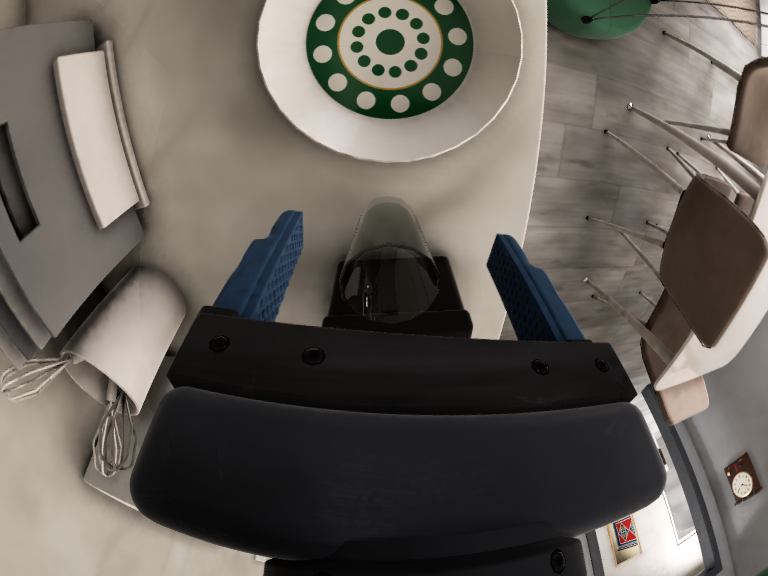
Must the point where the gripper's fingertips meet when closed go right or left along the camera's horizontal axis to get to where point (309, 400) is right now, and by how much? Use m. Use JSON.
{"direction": "left", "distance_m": 0.021}

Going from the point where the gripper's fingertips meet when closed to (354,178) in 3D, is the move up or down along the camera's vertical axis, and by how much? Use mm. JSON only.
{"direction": "up", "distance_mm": 77}

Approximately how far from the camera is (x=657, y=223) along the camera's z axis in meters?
1.228

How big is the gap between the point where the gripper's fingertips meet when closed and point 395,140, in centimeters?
12.5

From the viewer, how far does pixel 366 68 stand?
206 millimetres

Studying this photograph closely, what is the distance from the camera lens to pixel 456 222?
0.303 metres

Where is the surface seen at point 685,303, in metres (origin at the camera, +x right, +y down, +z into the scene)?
(0.956, 0.049, 0.657)

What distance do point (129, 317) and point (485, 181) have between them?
40.8 centimetres

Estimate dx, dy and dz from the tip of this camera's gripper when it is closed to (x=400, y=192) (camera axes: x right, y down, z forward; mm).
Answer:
(7, -65, 133)

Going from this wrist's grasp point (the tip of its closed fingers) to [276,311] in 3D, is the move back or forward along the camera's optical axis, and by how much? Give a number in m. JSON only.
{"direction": "back", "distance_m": 0.040}

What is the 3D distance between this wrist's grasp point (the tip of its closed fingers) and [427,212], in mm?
158

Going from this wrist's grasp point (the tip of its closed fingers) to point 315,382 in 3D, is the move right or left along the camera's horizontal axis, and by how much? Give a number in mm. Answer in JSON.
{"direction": "left", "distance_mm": 21}

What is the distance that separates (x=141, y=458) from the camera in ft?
0.117

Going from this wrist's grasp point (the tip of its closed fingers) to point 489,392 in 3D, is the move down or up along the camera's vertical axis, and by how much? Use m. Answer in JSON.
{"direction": "down", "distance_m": 0.045}

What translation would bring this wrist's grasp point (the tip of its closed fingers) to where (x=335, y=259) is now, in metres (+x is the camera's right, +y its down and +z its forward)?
(-0.060, -0.006, 0.179)

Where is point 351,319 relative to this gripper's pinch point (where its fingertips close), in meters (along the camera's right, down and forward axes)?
(-0.034, 0.050, 0.099)

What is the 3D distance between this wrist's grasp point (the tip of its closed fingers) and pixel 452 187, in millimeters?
158

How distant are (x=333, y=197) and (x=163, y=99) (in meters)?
0.206

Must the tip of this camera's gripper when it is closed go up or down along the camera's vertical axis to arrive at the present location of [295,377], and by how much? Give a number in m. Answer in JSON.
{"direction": "down", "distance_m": 0.041}

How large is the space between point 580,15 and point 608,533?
16.811ft
